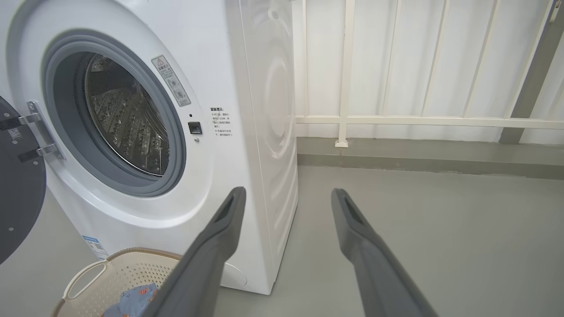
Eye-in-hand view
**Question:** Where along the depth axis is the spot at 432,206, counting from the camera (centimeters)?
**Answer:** 78.6 centimeters or so.

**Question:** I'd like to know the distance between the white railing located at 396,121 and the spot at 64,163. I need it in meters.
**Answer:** ~1.198 meters

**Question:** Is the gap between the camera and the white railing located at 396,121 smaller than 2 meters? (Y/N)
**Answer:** Y

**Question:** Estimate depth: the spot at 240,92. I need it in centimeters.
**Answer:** Looks like 30.7 centimeters.

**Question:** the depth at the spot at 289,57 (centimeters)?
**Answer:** 57.5 centimeters.

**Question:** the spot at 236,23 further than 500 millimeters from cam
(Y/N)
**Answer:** N

